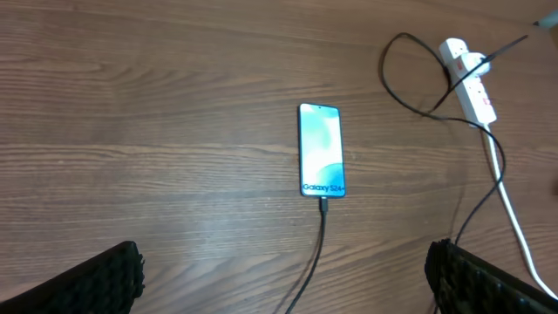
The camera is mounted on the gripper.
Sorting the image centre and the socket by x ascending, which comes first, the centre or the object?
the centre
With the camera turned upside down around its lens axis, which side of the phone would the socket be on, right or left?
left
